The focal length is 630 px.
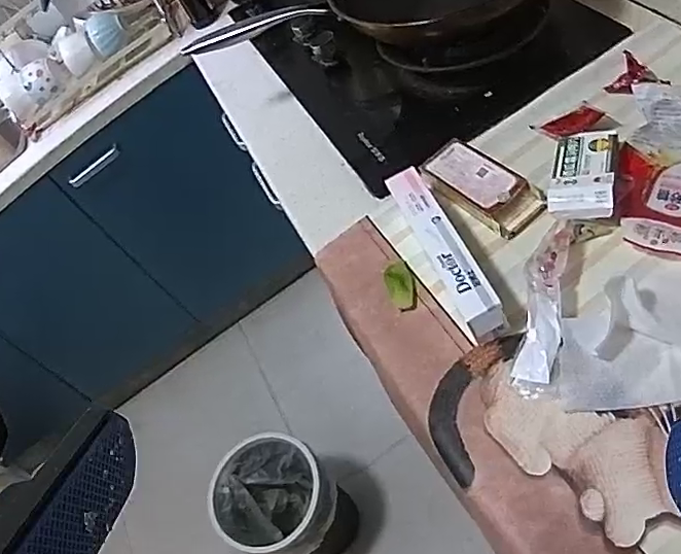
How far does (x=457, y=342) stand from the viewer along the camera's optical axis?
579 millimetres

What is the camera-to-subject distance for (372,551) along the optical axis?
4.161 ft

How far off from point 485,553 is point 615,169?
2.910 ft

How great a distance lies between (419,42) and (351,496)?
100.6cm

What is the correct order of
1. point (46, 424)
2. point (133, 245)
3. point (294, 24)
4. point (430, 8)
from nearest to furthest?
1. point (430, 8)
2. point (294, 24)
3. point (133, 245)
4. point (46, 424)

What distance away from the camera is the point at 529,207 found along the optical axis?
0.623 metres

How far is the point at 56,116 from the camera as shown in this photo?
1274 millimetres

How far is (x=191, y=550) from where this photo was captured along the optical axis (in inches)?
57.06

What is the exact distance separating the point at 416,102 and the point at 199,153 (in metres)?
0.722

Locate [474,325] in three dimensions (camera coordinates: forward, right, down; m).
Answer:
(0.539, 0.115, 0.043)

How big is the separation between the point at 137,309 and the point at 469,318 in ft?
4.035

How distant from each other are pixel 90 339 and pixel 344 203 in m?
1.094

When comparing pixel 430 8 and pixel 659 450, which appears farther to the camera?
pixel 430 8

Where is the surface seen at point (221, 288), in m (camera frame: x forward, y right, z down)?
(1.670, -0.315, 0.033)

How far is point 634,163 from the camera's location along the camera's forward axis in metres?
0.595

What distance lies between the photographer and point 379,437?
1.416 metres

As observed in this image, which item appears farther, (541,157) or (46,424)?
(46,424)

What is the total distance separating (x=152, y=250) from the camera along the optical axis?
149.0cm

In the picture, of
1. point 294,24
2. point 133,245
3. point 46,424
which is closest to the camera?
point 294,24

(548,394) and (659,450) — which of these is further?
(548,394)

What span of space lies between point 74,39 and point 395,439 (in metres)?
1.105

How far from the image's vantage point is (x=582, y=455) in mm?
470

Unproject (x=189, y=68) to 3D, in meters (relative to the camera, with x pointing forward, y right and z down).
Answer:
(1.247, -0.319, -0.424)
